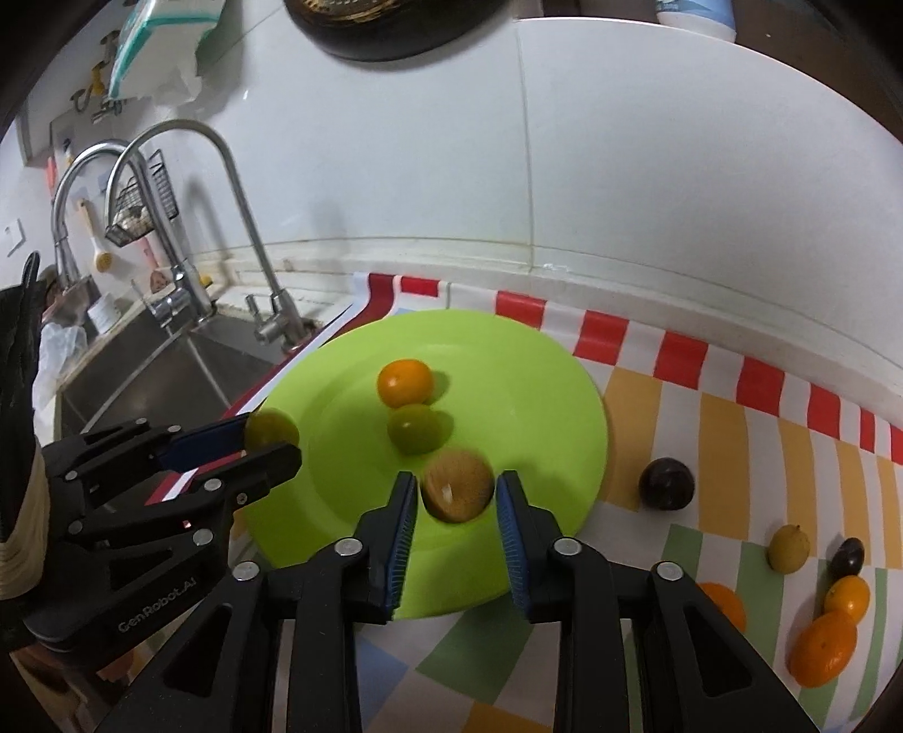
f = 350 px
For the lime-green plate at (x=536, y=384) to get to the blurred olive fruit at (x=270, y=430), it must be dragged across the image to the left.
Left/right direction to push the blurred olive fruit at (x=270, y=430) to the blurred brown fruit at (x=457, y=488): right.
If the robot picked up the dark purple fruit at (x=666, y=484), it would carry it to the blurred brown fruit at (x=457, y=488) by moving it to the left in the frame.
The photo shows the orange fruit at (x=404, y=384), relative to the dark purple fruit at (x=666, y=484), on the left.
Judged by distance to the camera, the dark purple fruit at (x=666, y=484) versus the orange fruit at (x=404, y=384) is closer.
